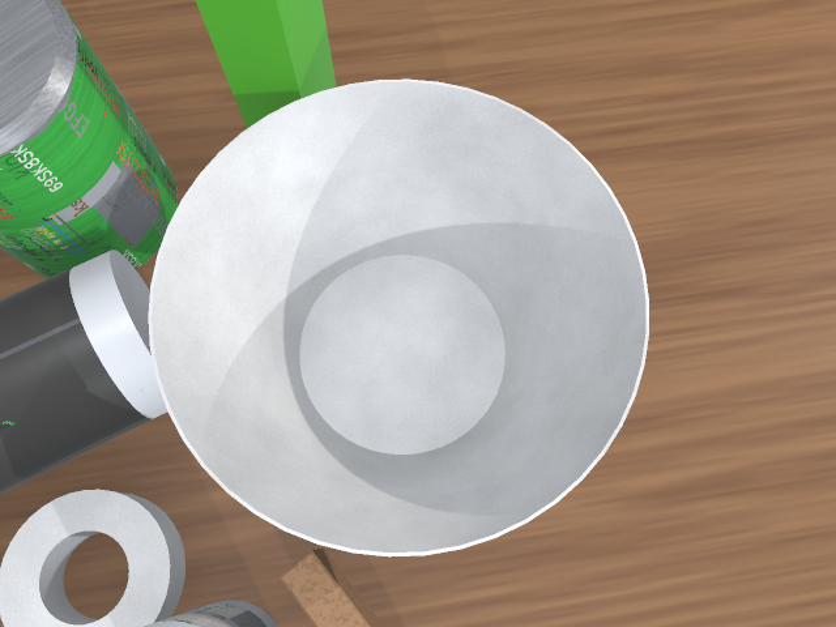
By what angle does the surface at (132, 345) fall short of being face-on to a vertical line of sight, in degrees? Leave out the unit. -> 28
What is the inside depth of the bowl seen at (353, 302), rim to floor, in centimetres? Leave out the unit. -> 7
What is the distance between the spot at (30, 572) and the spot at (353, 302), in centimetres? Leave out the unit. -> 16
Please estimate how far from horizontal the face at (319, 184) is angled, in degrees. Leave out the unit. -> 64
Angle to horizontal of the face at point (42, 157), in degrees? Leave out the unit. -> 90
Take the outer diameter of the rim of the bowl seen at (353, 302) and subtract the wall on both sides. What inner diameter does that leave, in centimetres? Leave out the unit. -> 16
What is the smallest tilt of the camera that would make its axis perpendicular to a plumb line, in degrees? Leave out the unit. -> 73
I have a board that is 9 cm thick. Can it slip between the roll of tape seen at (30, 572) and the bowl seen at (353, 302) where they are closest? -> Nope
